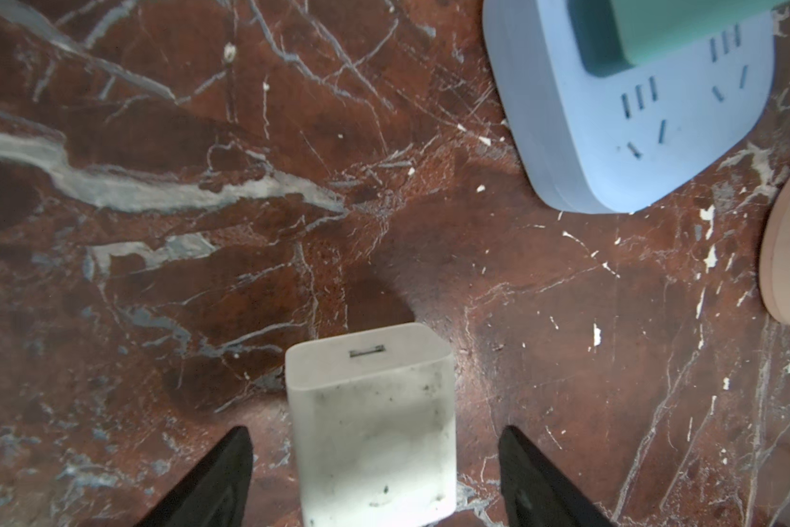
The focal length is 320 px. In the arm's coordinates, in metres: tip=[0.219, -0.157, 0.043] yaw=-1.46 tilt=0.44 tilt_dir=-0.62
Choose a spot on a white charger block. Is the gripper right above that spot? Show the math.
White charger block: at (373, 424)
Spot straight below the gripper: (371, 437)
Offset right in the image ≈ 0.000 m
Offset up in the image ≈ 0.004 m
Image right, in the arm's axes = (cos(yaw), sin(yaw)) = (cos(-1.46), sin(-1.46)) = (0.111, -0.994)
Image up, in the arm's axes = (-sin(yaw), cos(yaw)) = (0.994, 0.111)
Move = offset right × image right + offset up × image up = 0.000 × (0.111, -0.994) + 0.004 × (0.994, 0.111) = (0.004, 0.000) m
Target = tip + move = (0.219, -0.157) + (0.004, 0.000) = (0.223, -0.157) m
Distance to move = √(0.004² + 0.000²) = 0.004 m
Lined up (within 0.02 m)? 0.004 < 0.02, so yes
